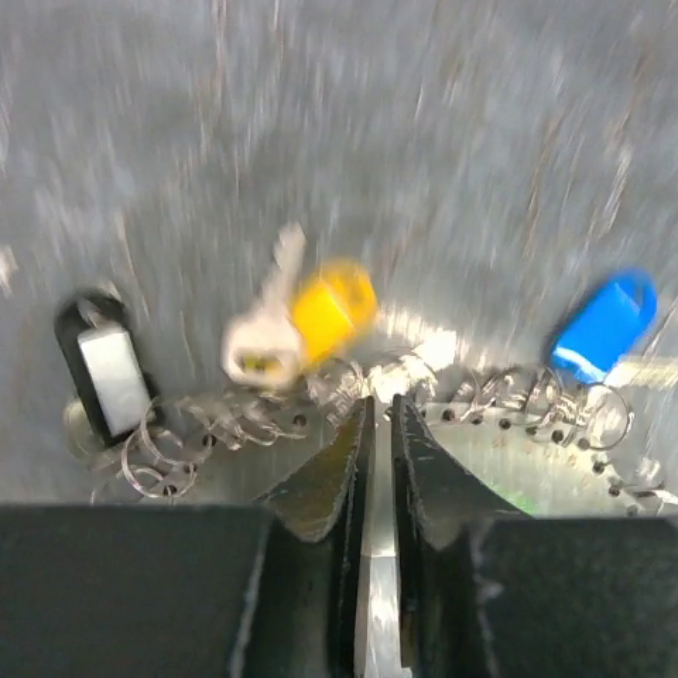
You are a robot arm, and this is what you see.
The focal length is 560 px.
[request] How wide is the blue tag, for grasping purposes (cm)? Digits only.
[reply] 2
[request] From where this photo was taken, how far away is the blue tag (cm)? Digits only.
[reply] 20
